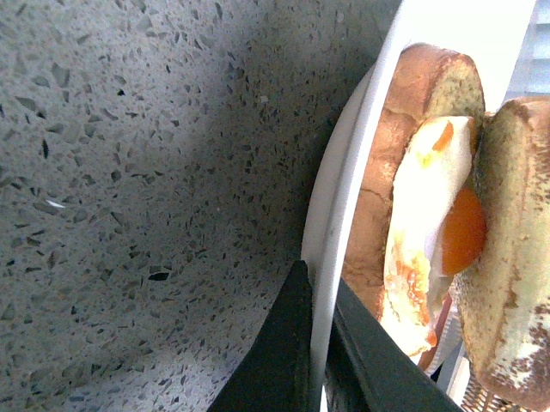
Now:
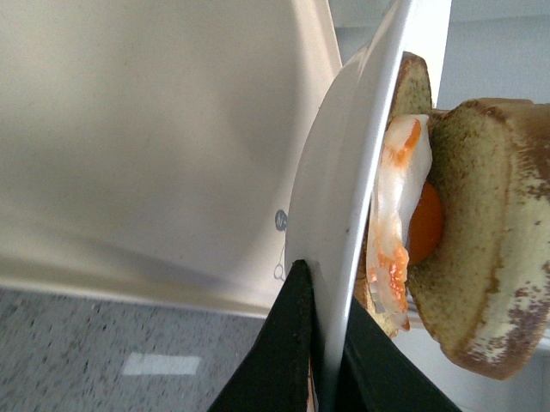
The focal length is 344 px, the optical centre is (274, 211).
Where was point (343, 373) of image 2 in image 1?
on the gripper
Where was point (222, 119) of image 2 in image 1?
out of view
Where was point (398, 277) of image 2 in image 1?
moved
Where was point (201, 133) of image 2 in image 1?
out of view
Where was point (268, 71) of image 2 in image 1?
out of view
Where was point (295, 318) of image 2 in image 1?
on the gripper
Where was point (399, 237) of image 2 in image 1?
moved
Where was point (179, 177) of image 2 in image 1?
out of view
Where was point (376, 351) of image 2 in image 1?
on the gripper
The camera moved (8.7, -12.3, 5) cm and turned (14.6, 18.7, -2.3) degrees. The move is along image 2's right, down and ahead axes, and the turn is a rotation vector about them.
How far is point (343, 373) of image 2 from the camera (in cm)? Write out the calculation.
Match in image 1: it moves with the camera, so can't triangulate
Depth ≈ 6.9 cm
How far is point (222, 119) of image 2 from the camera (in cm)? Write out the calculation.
Match in image 1: out of view, so can't triangulate
Depth ≈ 19.6 cm
